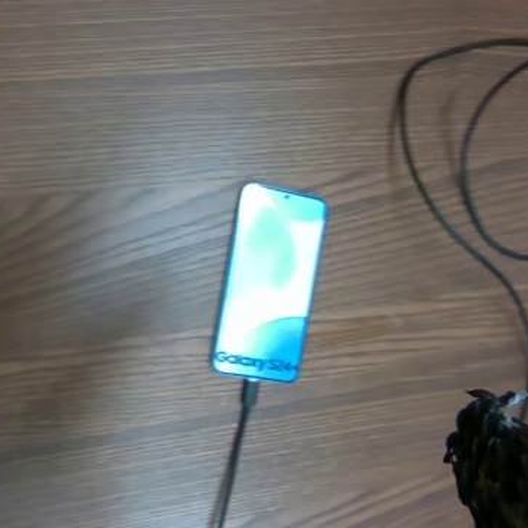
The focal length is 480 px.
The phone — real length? Approximately 15.9 cm.
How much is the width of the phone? Approximately 7.6 cm.
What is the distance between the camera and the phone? Approximately 39.6 cm.
